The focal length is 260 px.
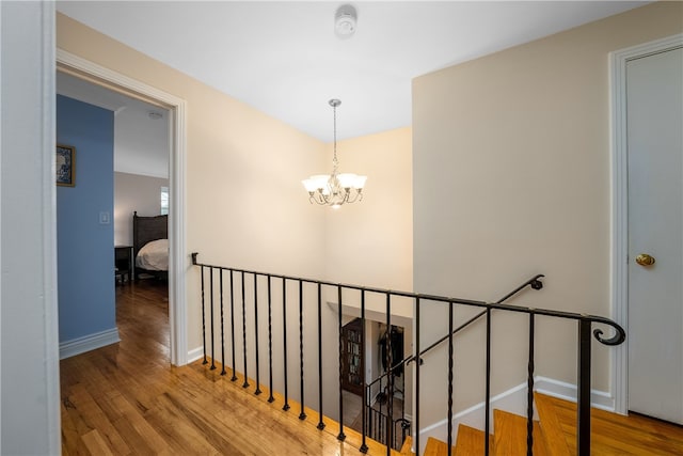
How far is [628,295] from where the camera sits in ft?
5.13

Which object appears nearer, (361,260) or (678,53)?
(678,53)

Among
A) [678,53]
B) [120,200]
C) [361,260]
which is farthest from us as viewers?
[120,200]

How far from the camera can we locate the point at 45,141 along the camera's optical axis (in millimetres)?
391

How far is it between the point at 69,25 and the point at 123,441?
246cm

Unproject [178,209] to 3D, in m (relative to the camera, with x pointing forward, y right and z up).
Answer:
(2.12, -1.33, 0.15)

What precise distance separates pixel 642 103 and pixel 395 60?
62.1 inches

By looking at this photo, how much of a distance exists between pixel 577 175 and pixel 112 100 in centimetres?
402

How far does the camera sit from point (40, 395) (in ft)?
1.23

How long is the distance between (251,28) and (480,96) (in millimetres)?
1746

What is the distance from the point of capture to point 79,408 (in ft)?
5.28

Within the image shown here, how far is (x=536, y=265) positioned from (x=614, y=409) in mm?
921

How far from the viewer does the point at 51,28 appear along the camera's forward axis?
16.0 inches

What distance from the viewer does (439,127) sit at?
7.24 feet

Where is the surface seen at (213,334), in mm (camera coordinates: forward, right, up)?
(2268, -1111, -930)

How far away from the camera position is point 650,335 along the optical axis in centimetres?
151

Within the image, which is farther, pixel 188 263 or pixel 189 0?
pixel 188 263

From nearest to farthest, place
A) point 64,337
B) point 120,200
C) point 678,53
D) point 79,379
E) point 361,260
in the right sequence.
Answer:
point 678,53 < point 79,379 < point 64,337 < point 361,260 < point 120,200

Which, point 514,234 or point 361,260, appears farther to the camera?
point 361,260

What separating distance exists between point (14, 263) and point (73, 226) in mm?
2949

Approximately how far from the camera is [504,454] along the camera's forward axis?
1549mm

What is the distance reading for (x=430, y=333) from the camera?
7.29 ft

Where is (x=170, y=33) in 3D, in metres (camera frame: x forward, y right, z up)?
(1.77, -1.16, 1.32)
